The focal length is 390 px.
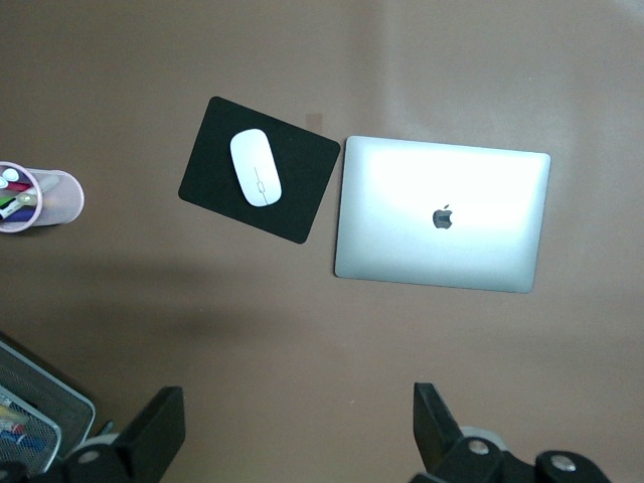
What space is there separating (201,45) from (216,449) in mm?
630

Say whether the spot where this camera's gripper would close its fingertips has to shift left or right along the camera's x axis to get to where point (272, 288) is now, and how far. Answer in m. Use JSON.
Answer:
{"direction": "left", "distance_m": 0.072}

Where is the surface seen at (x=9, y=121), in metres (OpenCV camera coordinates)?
(-0.474, -0.187, 0.581)

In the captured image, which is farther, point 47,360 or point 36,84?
point 47,360

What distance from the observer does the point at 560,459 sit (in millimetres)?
96

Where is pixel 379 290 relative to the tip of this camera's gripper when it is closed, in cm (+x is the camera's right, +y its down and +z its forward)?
(9.4, 0.6, 43.8)

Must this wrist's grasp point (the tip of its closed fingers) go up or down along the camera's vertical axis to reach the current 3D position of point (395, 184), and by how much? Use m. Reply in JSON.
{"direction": "up", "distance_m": 0.153}

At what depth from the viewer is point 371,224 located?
0.585 metres

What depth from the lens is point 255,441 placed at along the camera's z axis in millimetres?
633

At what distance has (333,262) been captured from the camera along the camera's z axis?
0.598 meters

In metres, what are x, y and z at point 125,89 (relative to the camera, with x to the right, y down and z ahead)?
(-0.297, -0.233, 0.574)

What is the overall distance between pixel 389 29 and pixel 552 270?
1.430ft

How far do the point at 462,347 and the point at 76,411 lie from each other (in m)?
0.604

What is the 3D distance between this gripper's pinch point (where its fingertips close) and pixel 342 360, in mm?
469

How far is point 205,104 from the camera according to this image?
0.575 metres

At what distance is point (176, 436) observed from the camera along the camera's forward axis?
0.467 feet

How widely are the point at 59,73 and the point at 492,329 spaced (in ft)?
2.496

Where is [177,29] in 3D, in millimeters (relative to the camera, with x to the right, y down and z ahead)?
(-215, -315, 564)

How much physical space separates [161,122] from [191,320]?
1.003 ft

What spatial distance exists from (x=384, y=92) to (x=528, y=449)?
2.003 ft

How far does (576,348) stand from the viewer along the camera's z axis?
1.998ft

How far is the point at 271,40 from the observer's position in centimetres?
56.4

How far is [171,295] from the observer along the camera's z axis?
0.608 m

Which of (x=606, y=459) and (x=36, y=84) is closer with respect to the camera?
(x=36, y=84)

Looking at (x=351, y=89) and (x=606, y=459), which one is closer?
(x=351, y=89)
